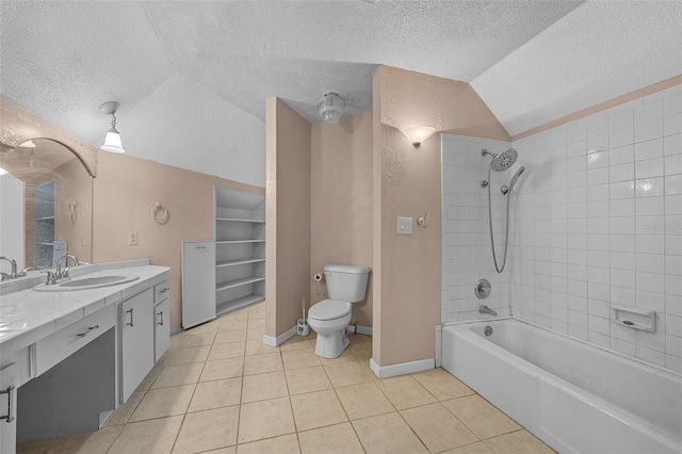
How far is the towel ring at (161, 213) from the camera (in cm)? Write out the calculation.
Edge pixels: (159, 202), (159, 224)
Real size ≈ 21.8 cm
Size in the image = 224 - 202 = 22 px
Focal length ≈ 250 px
Depth = focal length * real size / size in the image = 250 * 21.8 / 22 = 247.7 cm
